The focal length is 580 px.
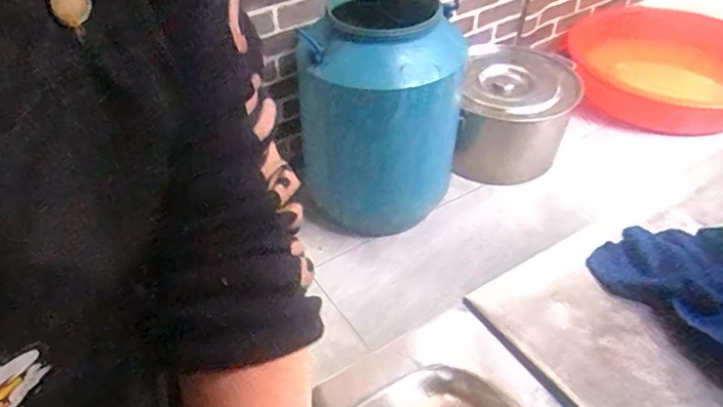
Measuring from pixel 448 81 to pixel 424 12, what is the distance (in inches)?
7.21

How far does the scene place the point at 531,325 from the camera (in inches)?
16.05

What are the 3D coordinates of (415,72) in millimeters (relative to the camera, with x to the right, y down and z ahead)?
(113, -277, 1232)

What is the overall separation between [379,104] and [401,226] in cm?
36.0

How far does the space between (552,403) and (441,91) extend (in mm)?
1021

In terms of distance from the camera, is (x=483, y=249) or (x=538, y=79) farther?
(x=538, y=79)

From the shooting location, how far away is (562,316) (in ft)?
1.35

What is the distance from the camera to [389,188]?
1397 mm

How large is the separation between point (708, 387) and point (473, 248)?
1063mm

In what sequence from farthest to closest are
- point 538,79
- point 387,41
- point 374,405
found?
1. point 538,79
2. point 387,41
3. point 374,405

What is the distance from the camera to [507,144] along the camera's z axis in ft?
5.28

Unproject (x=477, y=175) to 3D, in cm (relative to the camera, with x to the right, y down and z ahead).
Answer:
(31.9, -7.7, 162.9)

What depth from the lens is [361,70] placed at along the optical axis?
50.37 inches

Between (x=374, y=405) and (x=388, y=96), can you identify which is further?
(x=388, y=96)

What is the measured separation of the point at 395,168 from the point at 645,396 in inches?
39.89

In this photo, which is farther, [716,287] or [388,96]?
[388,96]

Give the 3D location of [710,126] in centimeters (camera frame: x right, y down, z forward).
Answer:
(92.3, -20.4, 160.7)

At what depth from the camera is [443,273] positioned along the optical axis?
1436mm

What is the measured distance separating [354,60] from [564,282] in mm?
934

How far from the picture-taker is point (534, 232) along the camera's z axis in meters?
1.43

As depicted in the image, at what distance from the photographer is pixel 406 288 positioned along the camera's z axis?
4.806ft

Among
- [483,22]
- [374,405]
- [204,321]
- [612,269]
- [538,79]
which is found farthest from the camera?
[483,22]

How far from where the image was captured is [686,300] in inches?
15.96
